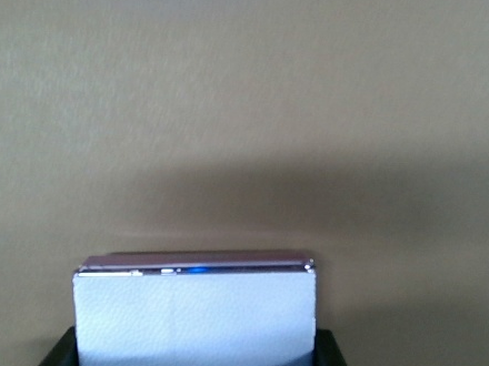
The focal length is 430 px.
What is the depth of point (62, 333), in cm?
15.2
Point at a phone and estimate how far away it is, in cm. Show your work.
Location: (197, 339)
Opposite edges: (78, 352), (312, 352)
Apparent size = 312 - 78 = 234 px
Physical size ≈ 7.3 cm
Depth = focal length × physical size / apparent size = 430 × 7.3 / 234 = 13.4 cm
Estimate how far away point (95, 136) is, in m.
0.15
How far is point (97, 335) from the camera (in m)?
0.13
